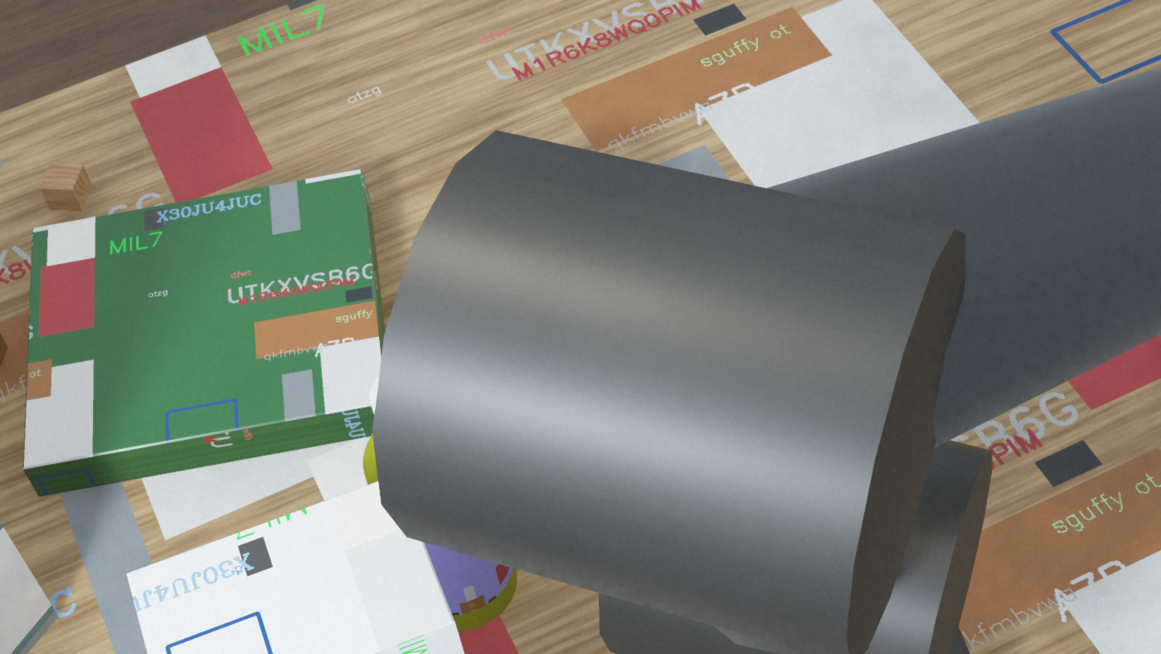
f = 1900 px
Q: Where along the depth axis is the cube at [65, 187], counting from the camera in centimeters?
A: ~102.4cm
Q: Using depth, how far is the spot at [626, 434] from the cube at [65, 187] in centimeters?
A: ~67.0cm
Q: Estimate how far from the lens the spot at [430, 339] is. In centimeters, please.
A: ~44.0cm
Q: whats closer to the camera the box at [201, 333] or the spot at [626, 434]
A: The spot at [626, 434]
